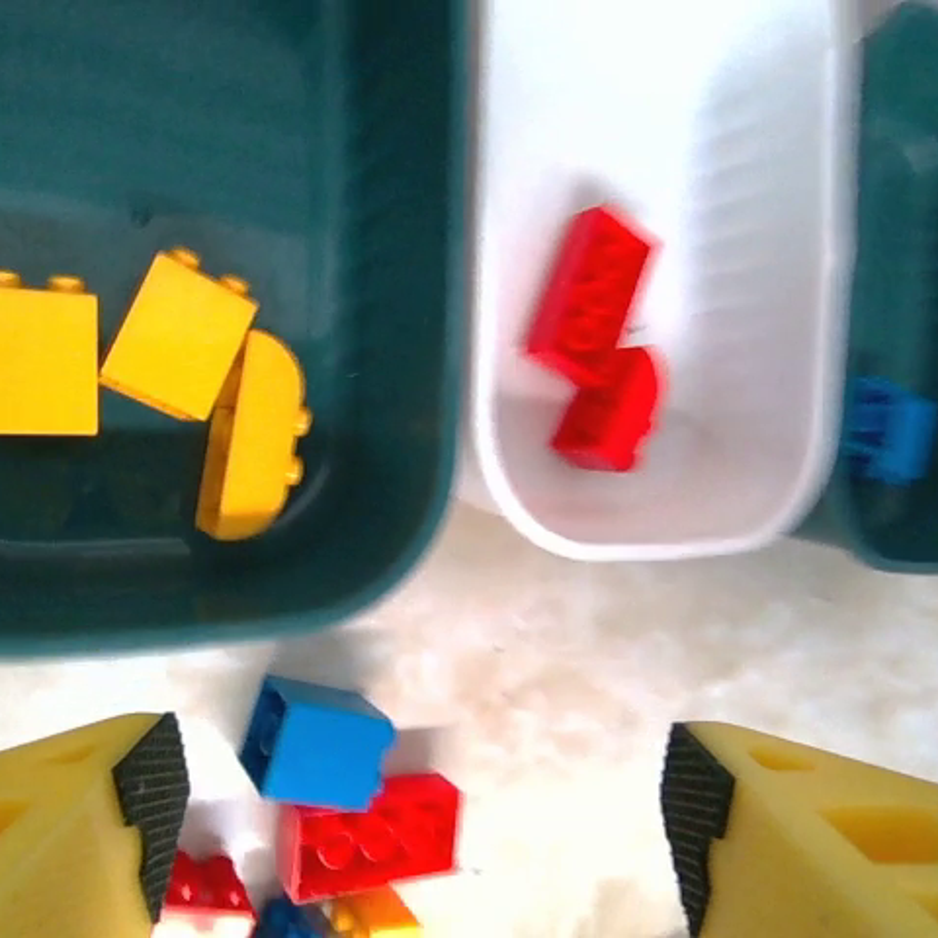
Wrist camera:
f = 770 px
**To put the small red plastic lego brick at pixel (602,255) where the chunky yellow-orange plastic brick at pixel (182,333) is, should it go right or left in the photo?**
left

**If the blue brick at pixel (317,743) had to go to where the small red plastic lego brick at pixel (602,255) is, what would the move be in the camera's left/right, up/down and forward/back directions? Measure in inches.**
right 4.1 inches / up 6.8 inches / forward 2.0 inches

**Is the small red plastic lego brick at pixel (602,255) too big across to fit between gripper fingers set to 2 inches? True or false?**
false

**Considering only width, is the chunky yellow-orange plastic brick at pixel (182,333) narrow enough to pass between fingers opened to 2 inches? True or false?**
true

